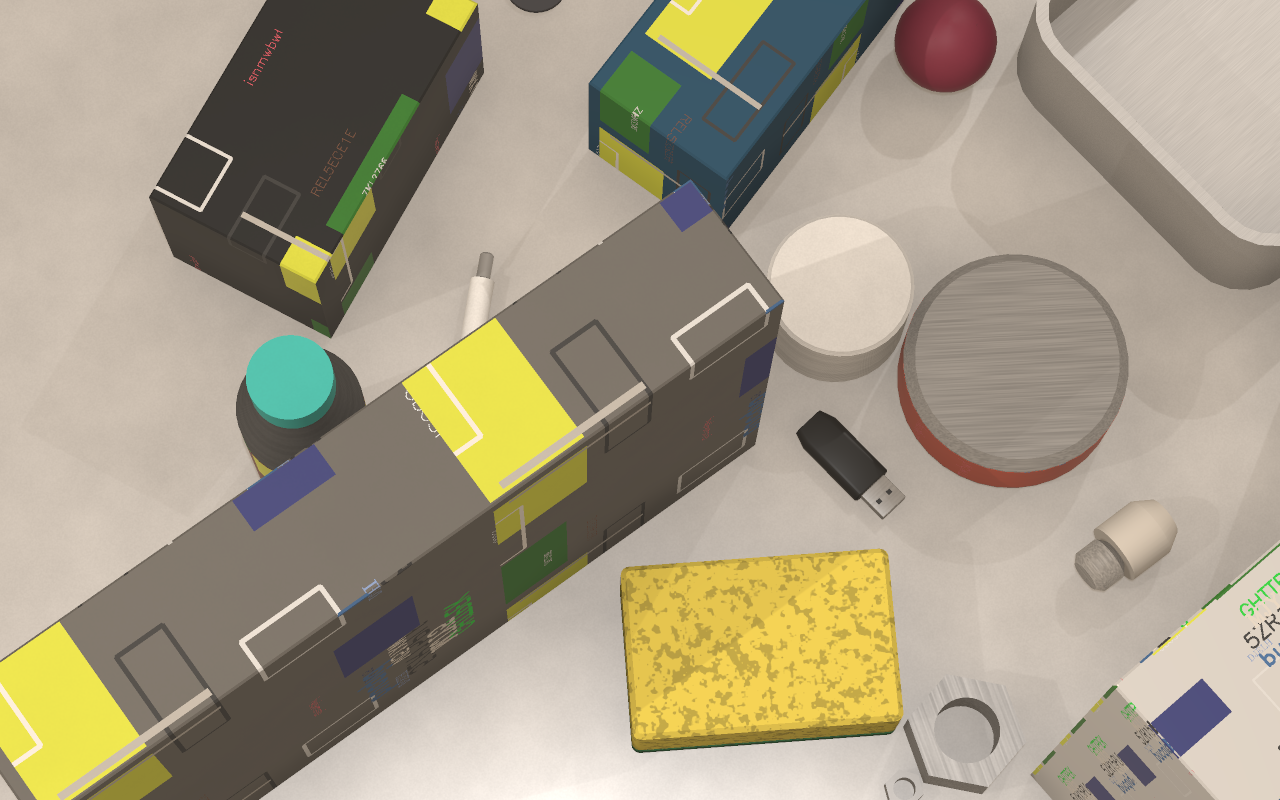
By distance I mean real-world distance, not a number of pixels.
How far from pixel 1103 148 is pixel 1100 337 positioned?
0.261 ft

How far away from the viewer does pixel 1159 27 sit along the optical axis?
4.324 ft

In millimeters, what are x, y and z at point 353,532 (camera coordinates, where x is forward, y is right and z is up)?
(1060, -91, -42)

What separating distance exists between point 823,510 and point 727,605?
68 mm

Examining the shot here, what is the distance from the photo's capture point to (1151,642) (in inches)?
49.60

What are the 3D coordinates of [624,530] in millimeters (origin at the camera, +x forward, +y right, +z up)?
(1252, -6, -49)

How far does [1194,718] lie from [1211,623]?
3.1 centimetres

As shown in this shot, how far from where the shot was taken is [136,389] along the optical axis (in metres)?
1.279

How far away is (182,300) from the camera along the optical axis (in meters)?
1.288

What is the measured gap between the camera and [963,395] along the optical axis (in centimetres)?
124.7

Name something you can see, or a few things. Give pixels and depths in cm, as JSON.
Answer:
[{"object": "box", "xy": [317, 146], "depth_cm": 122.3}, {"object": "cylinder", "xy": [840, 297], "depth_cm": 124.9}]

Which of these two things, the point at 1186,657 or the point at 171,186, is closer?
the point at 1186,657

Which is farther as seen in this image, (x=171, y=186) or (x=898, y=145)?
(x=898, y=145)

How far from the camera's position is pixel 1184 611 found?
1.263 metres

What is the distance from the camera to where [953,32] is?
1278mm

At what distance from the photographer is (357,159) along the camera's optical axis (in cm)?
122.2

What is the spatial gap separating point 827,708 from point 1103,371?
16.6cm
